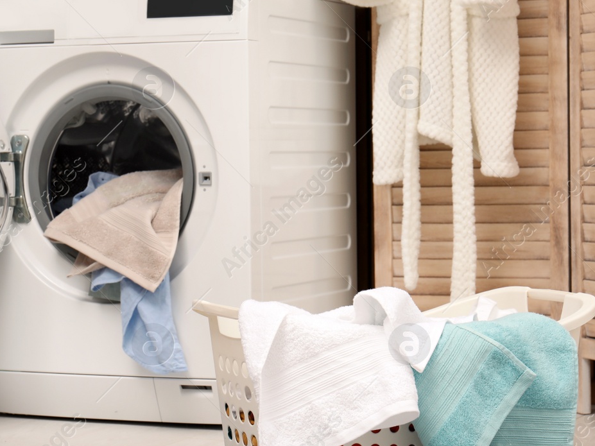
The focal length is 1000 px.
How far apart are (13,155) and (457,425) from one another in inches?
53.3

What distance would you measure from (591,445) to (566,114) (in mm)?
802

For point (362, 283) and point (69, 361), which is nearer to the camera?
point (69, 361)

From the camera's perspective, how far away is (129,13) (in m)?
2.38

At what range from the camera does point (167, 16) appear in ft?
7.74

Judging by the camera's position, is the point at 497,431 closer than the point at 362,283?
Yes

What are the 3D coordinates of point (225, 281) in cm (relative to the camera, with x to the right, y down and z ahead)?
(-17, 14, 233)

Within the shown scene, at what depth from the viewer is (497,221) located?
8.44ft

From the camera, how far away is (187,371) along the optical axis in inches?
92.6

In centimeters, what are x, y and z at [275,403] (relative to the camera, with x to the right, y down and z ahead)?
(-4, 30, 164)

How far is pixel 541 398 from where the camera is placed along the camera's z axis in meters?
1.70

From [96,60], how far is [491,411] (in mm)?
1315

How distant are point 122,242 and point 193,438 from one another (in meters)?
0.48

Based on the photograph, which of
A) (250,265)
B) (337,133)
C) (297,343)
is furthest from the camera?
(337,133)

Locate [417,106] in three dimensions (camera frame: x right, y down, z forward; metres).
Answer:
(0.30, -0.29, 2.53)

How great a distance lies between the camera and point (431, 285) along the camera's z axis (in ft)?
8.61

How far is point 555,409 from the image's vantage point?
5.60ft

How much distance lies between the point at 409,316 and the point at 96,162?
1139 millimetres

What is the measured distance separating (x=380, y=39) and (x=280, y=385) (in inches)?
48.8

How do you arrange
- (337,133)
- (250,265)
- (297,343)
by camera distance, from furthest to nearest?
1. (337,133)
2. (250,265)
3. (297,343)

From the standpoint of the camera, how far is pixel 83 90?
2.43 m

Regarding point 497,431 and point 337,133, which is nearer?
point 497,431

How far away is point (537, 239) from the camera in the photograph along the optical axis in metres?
2.54
